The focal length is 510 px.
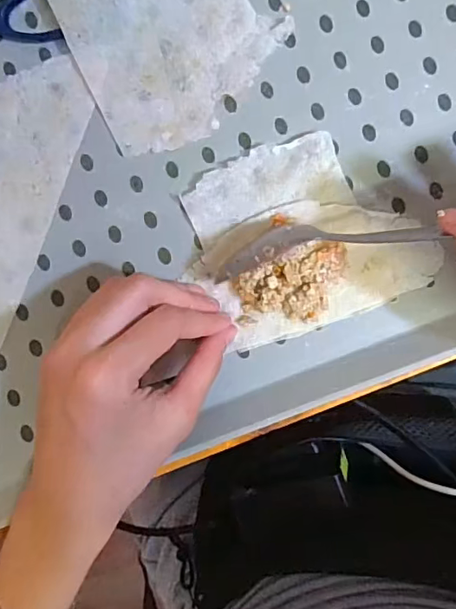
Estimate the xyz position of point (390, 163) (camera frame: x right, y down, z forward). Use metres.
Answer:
(0.086, -0.075, 0.265)

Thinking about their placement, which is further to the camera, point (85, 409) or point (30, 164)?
point (30, 164)

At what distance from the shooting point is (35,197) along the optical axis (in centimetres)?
27.1

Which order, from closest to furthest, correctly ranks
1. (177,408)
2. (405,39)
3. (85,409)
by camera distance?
(85,409), (177,408), (405,39)

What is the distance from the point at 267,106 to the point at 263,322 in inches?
4.55

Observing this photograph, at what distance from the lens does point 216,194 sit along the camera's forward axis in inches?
10.52

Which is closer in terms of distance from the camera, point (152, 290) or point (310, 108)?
point (152, 290)

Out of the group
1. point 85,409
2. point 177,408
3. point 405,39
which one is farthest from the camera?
point 405,39

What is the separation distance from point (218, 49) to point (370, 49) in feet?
0.265

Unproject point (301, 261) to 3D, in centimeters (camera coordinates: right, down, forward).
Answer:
(3.8, -2.3, 26.3)

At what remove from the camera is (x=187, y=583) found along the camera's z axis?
0.392 metres

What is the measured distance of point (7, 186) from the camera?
269mm

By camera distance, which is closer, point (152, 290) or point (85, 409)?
point (85, 409)

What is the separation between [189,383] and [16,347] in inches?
4.11

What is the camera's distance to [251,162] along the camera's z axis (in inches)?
10.41

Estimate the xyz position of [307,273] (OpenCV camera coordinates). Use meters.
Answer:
(0.041, -0.016, 0.263)

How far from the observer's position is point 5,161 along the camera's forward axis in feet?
0.879

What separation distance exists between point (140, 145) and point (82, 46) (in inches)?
2.29

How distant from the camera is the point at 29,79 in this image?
0.869ft

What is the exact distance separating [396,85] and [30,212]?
0.207 m

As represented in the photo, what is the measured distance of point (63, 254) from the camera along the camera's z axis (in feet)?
0.900

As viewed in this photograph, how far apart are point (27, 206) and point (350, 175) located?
0.573 ft

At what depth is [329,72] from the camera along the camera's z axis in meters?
0.264
